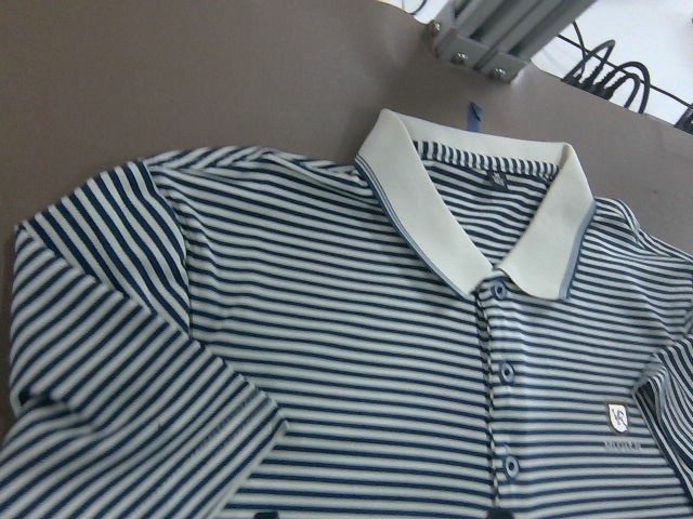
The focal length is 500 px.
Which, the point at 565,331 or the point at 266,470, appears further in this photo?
the point at 565,331

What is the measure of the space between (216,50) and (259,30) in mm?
32

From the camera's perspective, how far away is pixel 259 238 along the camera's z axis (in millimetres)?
248

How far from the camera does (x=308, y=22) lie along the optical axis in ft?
1.013

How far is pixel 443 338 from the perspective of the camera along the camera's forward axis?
27.7cm

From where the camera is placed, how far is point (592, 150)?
39.4 cm

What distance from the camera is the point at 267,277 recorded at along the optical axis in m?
0.245

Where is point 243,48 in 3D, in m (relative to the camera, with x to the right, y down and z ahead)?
(-0.058, -0.120, 0.282)

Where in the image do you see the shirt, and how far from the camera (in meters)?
(324,368), 0.241 meters

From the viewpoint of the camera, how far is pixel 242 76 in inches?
10.88

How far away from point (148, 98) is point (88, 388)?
14.1cm

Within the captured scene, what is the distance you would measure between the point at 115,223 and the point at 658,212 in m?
0.400

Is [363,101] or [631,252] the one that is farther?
[631,252]

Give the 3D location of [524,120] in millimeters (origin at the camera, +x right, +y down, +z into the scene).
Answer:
(130, -104, 370)

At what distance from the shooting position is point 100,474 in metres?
0.190

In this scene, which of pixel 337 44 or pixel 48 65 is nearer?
pixel 48 65

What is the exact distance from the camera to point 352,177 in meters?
0.276

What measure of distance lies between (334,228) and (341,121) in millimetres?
71
